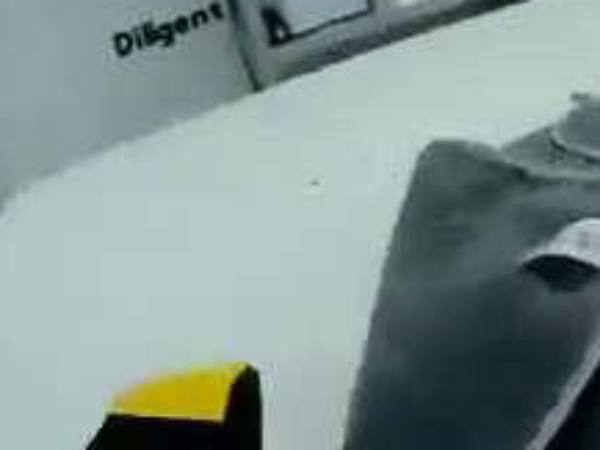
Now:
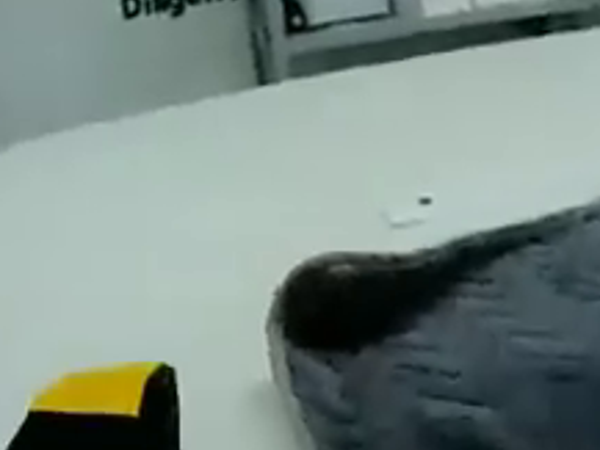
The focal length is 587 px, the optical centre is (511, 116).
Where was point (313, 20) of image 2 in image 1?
[297, 28]
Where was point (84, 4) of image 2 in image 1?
[78, 50]
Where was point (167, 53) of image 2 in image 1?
[163, 82]
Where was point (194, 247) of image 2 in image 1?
[145, 243]
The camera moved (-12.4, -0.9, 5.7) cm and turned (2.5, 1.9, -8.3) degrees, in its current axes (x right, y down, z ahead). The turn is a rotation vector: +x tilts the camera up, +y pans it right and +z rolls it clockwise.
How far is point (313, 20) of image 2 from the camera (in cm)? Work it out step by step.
Same point in image 1: (297, 28)
Lens distortion: too large to triangulate
Depth ≈ 217.5 cm
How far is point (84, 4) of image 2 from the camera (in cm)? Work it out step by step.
Same point in image 1: (78, 50)
Lens distortion: too large to triangulate
Depth ≈ 192.6 cm
